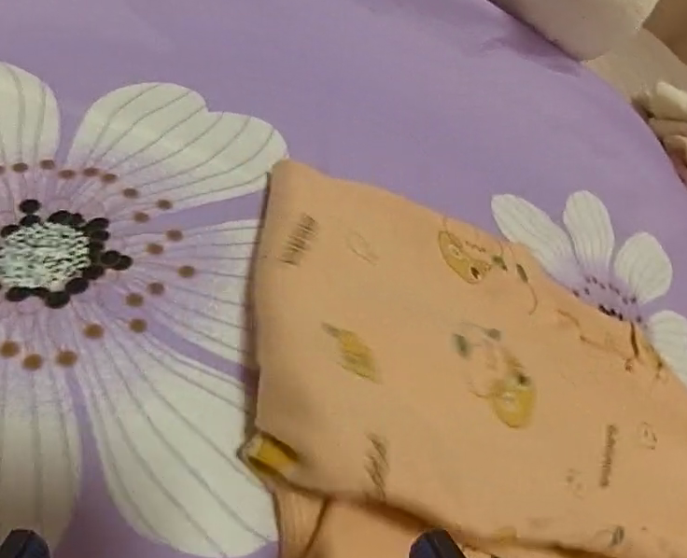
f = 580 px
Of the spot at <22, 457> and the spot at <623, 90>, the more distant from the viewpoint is the spot at <623, 90>.
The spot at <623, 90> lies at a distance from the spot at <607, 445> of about 529mm.
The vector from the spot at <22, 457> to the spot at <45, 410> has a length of 16mm.
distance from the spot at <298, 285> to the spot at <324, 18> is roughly 234mm
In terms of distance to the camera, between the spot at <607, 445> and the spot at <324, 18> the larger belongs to the spot at <324, 18>.
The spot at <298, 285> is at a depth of 211mm.
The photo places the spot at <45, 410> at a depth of 145mm.
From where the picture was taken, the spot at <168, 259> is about 201mm away.
